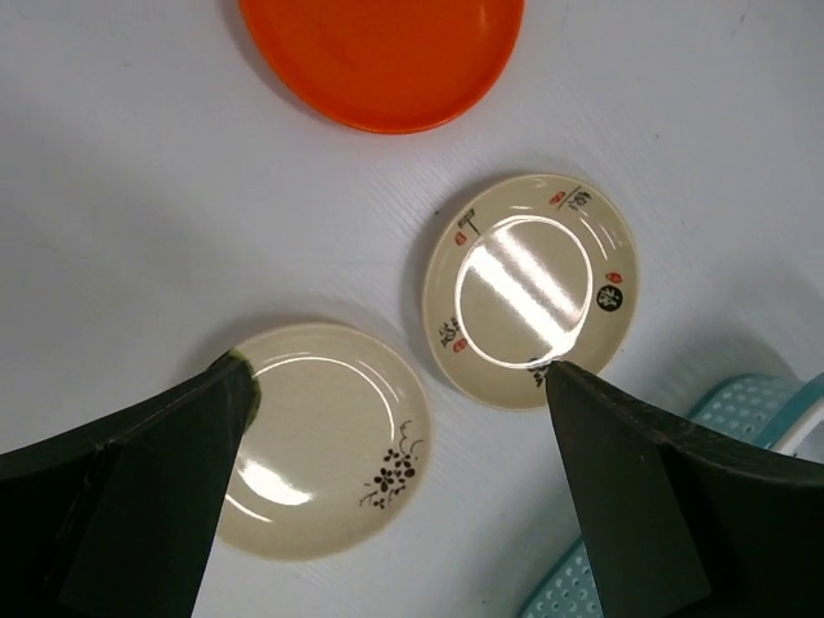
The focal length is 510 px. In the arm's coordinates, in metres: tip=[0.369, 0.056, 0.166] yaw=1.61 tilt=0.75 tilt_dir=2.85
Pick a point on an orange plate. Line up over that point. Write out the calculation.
Orange plate: at (379, 65)
Where the gripper would land: (330, 297)
Offset right in the image ≈ 0.030 m
Offset up in the image ≈ 0.125 m
Image right, in the arm's axes = (cos(yaw), sin(yaw)) = (cos(1.61), sin(1.61)) = (-0.039, 0.999)
Image up, in the arm's axes = (-sin(yaw), cos(yaw)) = (-0.999, -0.039)
Move = offset right × image right + offset up × image up = 0.030 × (-0.039, 0.999) + 0.125 × (-0.999, -0.039) = (-0.126, 0.025) m
Target = tip + move = (0.369, 0.056) + (-0.126, 0.025) = (0.243, 0.081) m
Length of the move = √((-0.126)² + 0.025²) = 0.128 m
Lined up to begin with (within 0.02 m)? 0.128 ≥ 0.02, so no
